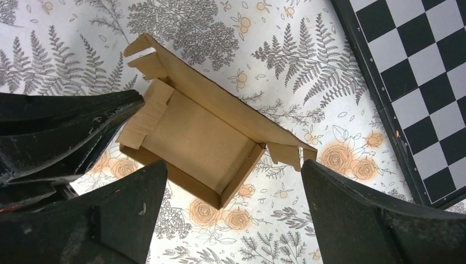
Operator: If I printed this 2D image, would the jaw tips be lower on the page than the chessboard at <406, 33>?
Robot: Yes.
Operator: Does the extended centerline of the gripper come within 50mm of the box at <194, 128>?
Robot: No.
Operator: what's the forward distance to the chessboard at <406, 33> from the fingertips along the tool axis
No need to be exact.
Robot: 168mm.
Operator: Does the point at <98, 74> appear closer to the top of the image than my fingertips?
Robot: Yes.
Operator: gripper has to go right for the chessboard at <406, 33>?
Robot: Yes.
